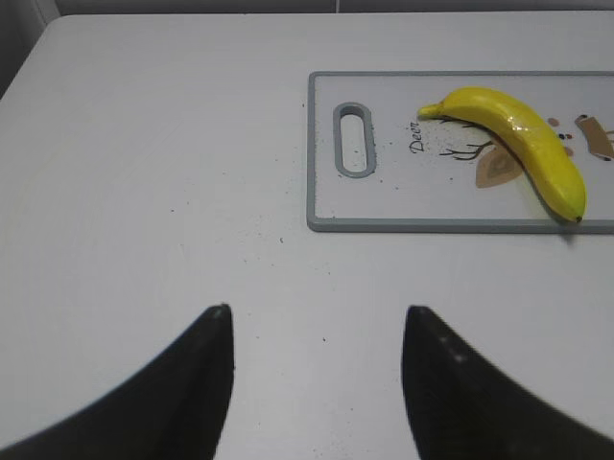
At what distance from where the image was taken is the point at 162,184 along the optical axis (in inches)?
17.57

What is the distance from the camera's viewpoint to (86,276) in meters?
0.386

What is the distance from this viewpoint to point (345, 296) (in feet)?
1.225

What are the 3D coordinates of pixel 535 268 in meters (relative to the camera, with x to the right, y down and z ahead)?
(0.185, 0.043, 0.388)

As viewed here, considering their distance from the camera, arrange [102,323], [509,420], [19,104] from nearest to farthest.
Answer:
[509,420] < [102,323] < [19,104]

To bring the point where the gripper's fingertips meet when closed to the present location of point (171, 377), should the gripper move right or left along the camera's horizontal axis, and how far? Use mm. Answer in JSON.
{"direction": "left", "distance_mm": 27}

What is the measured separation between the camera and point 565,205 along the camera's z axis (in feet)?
1.286

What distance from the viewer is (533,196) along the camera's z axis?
16.82 inches

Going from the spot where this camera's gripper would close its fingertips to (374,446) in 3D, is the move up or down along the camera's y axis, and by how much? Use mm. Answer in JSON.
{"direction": "down", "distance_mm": 117}

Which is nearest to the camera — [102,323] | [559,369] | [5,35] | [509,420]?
[509,420]

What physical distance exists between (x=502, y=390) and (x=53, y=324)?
0.365 meters

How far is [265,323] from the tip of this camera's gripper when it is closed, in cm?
24.7

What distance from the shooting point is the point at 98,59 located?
0.568 m

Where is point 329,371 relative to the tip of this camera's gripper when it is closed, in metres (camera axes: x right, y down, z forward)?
(0.012, 0.079, 0.217)

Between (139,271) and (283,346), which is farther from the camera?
(139,271)

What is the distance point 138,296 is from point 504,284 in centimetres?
29.1

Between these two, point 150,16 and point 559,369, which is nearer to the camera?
point 559,369

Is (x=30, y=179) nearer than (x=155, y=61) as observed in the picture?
Yes

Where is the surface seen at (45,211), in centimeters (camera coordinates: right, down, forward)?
(-23.8, -0.4, 42.8)

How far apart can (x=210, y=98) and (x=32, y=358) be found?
1.014ft

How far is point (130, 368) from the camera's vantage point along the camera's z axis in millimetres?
339

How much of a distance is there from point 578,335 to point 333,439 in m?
0.197

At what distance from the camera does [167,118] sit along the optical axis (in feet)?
1.651

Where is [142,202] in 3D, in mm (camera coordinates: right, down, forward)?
(-153, -12, 433)

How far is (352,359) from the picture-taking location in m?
0.342

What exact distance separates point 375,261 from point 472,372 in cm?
30.9

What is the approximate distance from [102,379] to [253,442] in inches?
4.62
